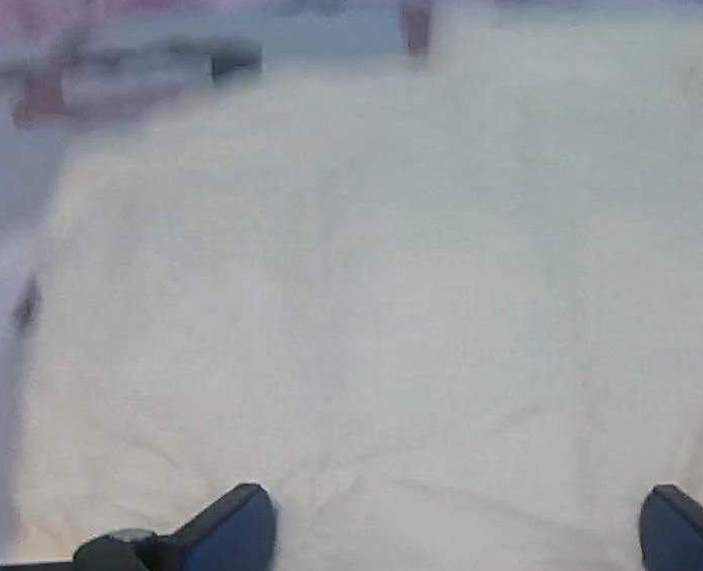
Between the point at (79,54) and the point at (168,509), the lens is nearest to the point at (168,509).
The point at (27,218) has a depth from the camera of twenty-nine centimetres.
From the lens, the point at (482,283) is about twenty-one centimetres away.
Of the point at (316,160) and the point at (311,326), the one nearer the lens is the point at (311,326).
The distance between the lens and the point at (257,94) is twenty-nine centimetres.
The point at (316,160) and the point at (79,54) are twenty-seven centimetres apart.
